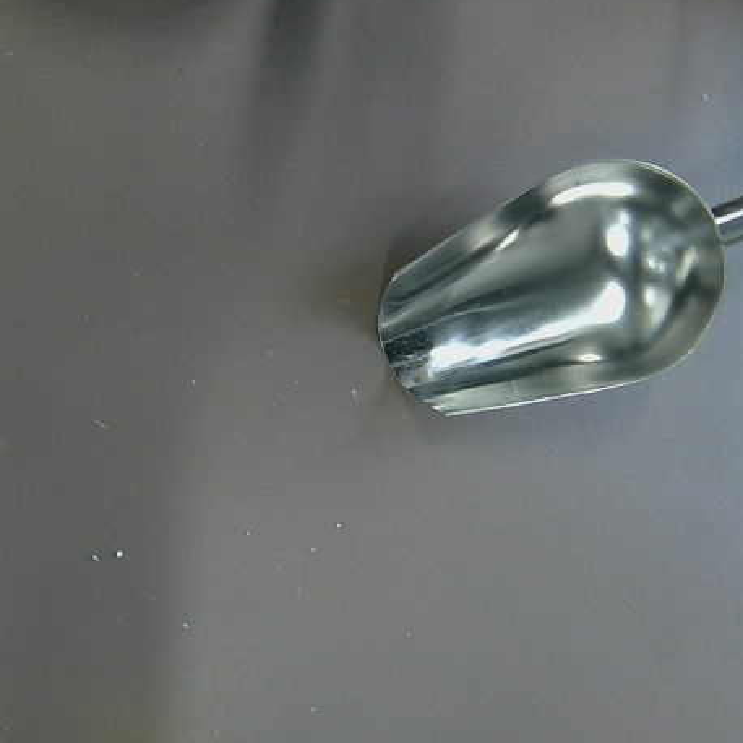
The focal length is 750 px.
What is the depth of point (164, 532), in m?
0.350
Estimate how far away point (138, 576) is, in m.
0.349
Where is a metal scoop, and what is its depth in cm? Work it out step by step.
Location: (555, 286)
Endpoints: (585, 166), (633, 380)
Span in the image = √((633 − 585)² + (380 − 166)²) = 219 px
Physical span ≈ 9.7 cm
Distance from the camera = focal length × physical span / span in the image = 750 × 9.7 / 219 = 33.2 cm
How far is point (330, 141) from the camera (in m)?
0.356
